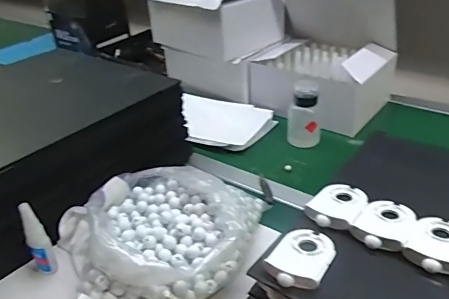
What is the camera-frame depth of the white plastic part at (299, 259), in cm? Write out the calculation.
Opposite edges: (263, 259), (334, 259)
True size parallel to the image plane ≈ 7.6 cm
Size in the image = 334 - 263 = 71 px
Focal length ≈ 430 px
Depth = focal length × true size / size in the image = 430 × 7.6 / 71 = 46.0 cm
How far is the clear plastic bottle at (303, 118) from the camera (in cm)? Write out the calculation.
Opposite edges: (303, 79), (303, 148)
True size parallel to the image plane ≈ 12.9 cm
Size in the image = 148 - 79 = 69 px
Depth = focal length × true size / size in the image = 430 × 12.9 / 69 = 80.4 cm
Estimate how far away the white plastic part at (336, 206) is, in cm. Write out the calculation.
Opposite edges: (350, 186), (319, 226)
True size parallel to the image plane ≈ 6.2 cm
Size in the image = √((350 - 319)² + (226 - 186)²) = 51 px
Depth = focal length × true size / size in the image = 430 × 6.2 / 51 = 52.3 cm
